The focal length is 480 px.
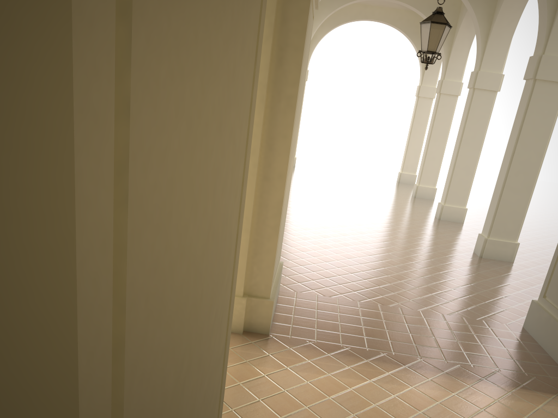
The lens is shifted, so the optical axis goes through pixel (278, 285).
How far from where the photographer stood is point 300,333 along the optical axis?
5633 millimetres

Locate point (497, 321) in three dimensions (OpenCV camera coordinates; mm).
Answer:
(3123, 529, 6828)

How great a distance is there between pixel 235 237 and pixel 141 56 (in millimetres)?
1155

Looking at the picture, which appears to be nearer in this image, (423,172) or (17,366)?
(17,366)

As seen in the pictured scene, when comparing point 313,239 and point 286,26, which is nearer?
point 286,26

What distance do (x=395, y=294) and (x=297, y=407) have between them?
12.0ft

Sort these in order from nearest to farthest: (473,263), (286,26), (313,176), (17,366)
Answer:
1. (17,366)
2. (286,26)
3. (473,263)
4. (313,176)

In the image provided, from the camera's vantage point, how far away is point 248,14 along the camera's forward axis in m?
1.35

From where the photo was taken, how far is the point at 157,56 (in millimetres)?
679

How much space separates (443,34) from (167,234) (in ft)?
26.0

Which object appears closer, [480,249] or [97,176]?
[97,176]

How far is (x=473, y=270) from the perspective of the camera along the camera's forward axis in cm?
920

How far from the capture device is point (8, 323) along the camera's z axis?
1.85 ft

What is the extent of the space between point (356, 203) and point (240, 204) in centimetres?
1318

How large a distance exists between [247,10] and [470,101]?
43.5 ft

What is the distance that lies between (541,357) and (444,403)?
2.09 m

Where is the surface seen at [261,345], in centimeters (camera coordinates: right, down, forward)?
(-19, 66, 523)

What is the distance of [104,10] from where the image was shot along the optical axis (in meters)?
0.50

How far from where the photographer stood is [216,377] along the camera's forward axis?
186cm

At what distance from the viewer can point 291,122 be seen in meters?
4.73

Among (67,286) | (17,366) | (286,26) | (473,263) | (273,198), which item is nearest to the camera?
(67,286)

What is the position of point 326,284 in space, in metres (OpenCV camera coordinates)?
(0.72, 0.00, 7.33)

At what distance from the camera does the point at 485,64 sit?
488 inches
